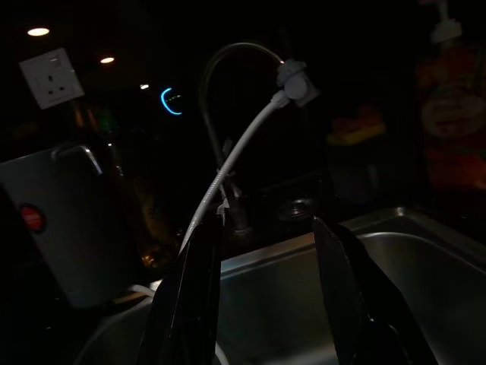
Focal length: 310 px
[INFO] the wall socket at [52, 78]_width: 3.1 inches
[INFO] measured distance the faucet at [204, 111] to the wall socket at [52, 78]: 10.1 inches
[INFO] the faucet at [204, 111] compared to the white hose at [235, 151], nearer: the white hose
